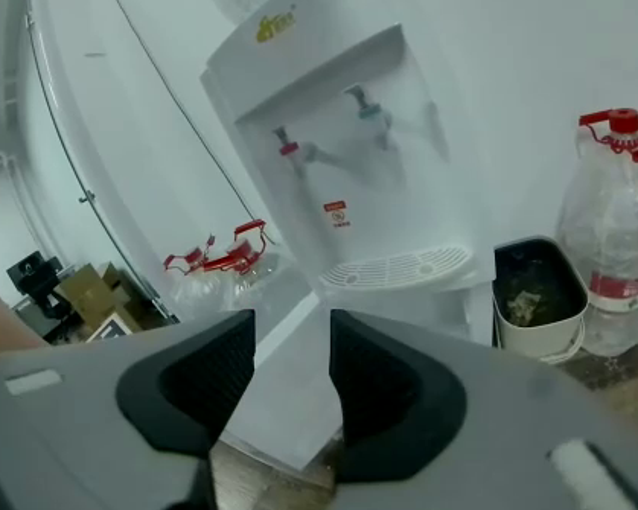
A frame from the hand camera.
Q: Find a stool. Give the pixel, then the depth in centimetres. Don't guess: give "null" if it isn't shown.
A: null
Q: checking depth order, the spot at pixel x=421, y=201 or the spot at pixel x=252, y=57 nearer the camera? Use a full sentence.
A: The nearer to the camera, of the spot at pixel x=421, y=201 and the spot at pixel x=252, y=57, is the spot at pixel x=252, y=57.
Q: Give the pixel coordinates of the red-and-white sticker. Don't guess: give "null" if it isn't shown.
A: x=335, y=213
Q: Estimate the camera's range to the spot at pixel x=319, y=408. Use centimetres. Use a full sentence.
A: From the viewpoint of this photo, the spot at pixel x=319, y=408 is 64.2 centimetres away.
